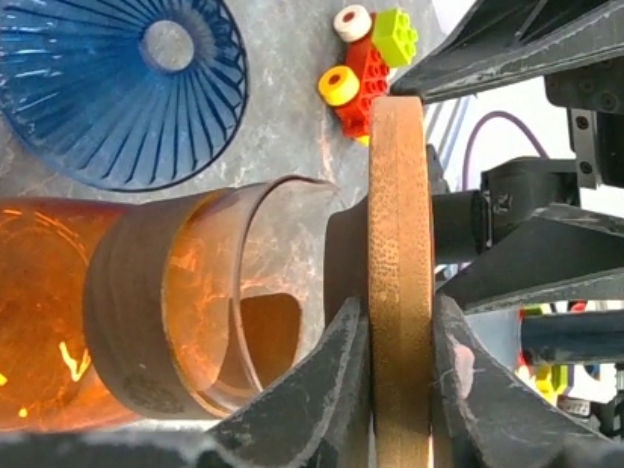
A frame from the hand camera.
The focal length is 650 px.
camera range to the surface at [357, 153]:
0.51 metres
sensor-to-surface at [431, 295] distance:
0.13 metres
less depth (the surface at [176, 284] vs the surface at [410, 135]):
the surface at [410, 135]
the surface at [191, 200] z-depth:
0.20 metres
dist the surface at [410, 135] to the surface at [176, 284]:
0.08 metres
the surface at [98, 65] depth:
0.30 metres
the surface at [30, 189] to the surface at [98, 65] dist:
0.06 metres
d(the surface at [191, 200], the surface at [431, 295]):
0.09 metres
